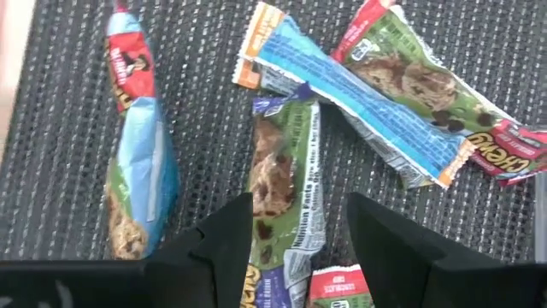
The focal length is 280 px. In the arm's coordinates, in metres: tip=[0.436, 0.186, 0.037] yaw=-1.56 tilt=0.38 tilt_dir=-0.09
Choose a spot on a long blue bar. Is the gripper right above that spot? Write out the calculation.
Long blue bar: pixel (359, 102)
Spot straight below the gripper: (296, 197)
Offset right in the picture ≈ 0.028 m
Offset up in the picture ≈ 0.045 m
Picture right, in the arm's axes = (cos(yaw), sin(yaw)) = (cos(-1.56), sin(-1.56)) = (0.011, -1.000)
Picture up, in the arm's axes = (-sin(yaw), cos(yaw)) = (1.000, 0.011)
Move = offset right × picture right + offset up × picture up = 0.028 × (0.011, -1.000) + 0.045 × (1.000, 0.011) = (0.045, -0.028) m
Goal = tip + move = (0.436, 0.186) + (0.045, -0.028) = (0.481, 0.158) m
Length of the move = √(0.045² + (-0.028)²) = 0.053 m
Lined up (within 0.02 m)? 0.053 ≥ 0.02, so no
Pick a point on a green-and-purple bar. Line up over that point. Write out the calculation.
Green-and-purple bar: pixel (286, 188)
Spot straight below the gripper: (296, 197)
Offset right in the picture ≈ -0.005 m
Offset up in the picture ≈ 0.004 m
Picture right, in the arm's axes = (cos(yaw), sin(yaw)) = (cos(-1.56), sin(-1.56)) = (0.011, -1.000)
Picture up, in the arm's axes = (-sin(yaw), cos(yaw)) = (1.000, 0.011)
Move = offset right × picture right + offset up × picture up = -0.005 × (0.011, -1.000) + 0.004 × (1.000, 0.011) = (0.004, 0.005) m
Goal = tip + move = (0.436, 0.186) + (0.004, 0.005) = (0.440, 0.191) m
Length of the move = √(0.004² + 0.005²) = 0.006 m
Lined up to begin with (within 0.02 m)? 0.006 < 0.02, so yes
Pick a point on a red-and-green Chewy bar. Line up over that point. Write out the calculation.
Red-and-green Chewy bar: pixel (420, 81)
Spot straight below the gripper: (296, 197)
Offset right in the picture ≈ 0.063 m
Offset up in the picture ≈ 0.057 m
Picture right, in the arm's axes = (cos(yaw), sin(yaw)) = (cos(-1.56), sin(-1.56)) = (0.011, -1.000)
Picture up, in the arm's axes = (-sin(yaw), cos(yaw)) = (1.000, 0.011)
Move = offset right × picture right + offset up × picture up = 0.063 × (0.011, -1.000) + 0.057 × (1.000, 0.011) = (0.058, -0.062) m
Goal = tip + move = (0.436, 0.186) + (0.058, -0.062) = (0.494, 0.124) m
Length of the move = √(0.058² + (-0.062)²) = 0.085 m
Lined up to begin with (within 0.02 m)? 0.085 ≥ 0.02, so no
